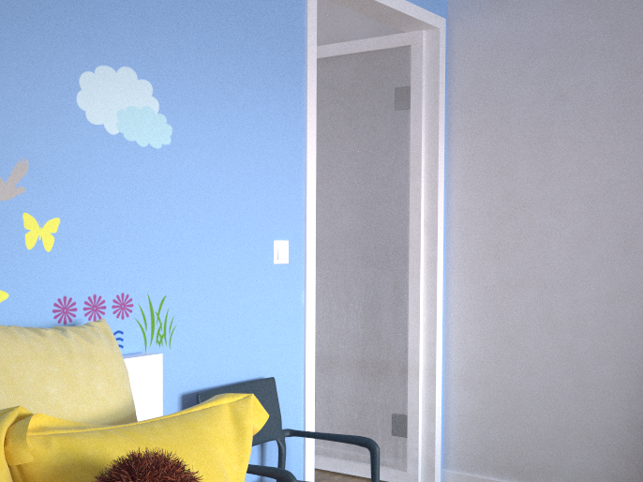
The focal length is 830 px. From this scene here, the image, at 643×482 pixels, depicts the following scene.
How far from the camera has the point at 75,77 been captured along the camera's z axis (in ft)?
7.09

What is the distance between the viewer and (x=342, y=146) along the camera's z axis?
158 inches

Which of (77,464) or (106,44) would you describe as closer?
(77,464)

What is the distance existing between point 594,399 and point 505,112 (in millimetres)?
1270

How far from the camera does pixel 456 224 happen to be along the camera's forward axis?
380 centimetres

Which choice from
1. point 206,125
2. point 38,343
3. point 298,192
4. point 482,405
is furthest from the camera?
point 482,405

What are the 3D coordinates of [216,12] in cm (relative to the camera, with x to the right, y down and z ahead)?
(-33, -71, 259)

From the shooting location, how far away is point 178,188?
246 cm

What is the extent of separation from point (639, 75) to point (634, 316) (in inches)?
37.3

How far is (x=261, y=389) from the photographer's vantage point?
2690mm

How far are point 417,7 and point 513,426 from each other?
1847 millimetres

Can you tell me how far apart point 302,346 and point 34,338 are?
1344 mm

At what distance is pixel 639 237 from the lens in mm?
3331

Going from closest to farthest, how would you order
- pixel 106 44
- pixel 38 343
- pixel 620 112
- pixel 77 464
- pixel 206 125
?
pixel 77 464 → pixel 38 343 → pixel 106 44 → pixel 206 125 → pixel 620 112

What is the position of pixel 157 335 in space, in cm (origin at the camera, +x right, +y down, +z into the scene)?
(-48, 27, 239)

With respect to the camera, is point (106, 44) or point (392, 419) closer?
point (106, 44)

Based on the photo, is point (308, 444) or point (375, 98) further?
point (375, 98)

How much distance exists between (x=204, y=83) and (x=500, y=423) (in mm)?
2047

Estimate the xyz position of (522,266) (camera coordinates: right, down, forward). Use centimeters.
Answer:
(86, 11, 361)

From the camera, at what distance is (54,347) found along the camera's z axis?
175 cm

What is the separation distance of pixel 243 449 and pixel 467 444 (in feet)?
7.44

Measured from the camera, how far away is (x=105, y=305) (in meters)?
2.24

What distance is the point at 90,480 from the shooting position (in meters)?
1.40
